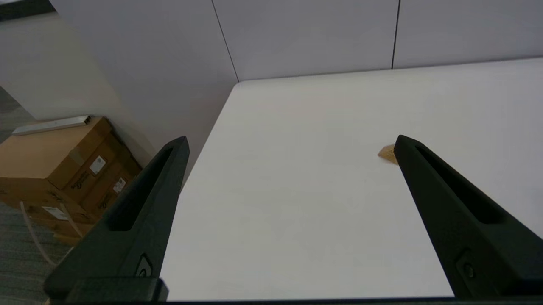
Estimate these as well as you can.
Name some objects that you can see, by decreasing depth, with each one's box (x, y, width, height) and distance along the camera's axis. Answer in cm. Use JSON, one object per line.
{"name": "brown cardboard box", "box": [53, 233, 28, 13], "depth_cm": 128.8}
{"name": "brown cardboard box", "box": [32, 219, 62, 18], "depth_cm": 117.0}
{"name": "brown cardboard box", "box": [81, 150, 60, 67], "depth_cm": 114.8}
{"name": "flat silver device", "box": [12, 115, 78, 21], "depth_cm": 108.0}
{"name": "brown cardboard box", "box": [0, 117, 122, 89], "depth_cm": 89.1}

